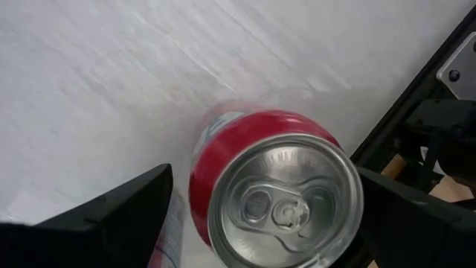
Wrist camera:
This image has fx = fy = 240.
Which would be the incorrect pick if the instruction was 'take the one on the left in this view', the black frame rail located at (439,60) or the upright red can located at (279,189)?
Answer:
the black frame rail
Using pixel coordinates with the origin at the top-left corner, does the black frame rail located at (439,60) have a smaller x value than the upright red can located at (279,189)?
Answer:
no
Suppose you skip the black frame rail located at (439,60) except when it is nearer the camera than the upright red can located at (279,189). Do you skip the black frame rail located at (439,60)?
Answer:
yes
